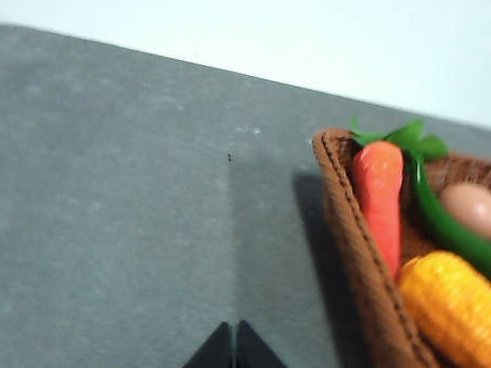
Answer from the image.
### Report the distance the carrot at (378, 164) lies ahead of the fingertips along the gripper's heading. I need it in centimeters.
27.7cm or so.

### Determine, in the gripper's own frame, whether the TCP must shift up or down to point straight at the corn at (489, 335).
Shift down.

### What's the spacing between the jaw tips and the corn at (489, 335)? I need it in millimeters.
Around 200mm to the corn at (489, 335).

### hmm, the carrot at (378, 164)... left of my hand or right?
Confirmed: right.

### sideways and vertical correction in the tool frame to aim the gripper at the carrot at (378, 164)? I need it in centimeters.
Move 11.4cm to the right and 2.6cm down.

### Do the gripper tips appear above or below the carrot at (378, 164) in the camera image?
The gripper tips appear below the carrot at (378, 164) in the camera image.

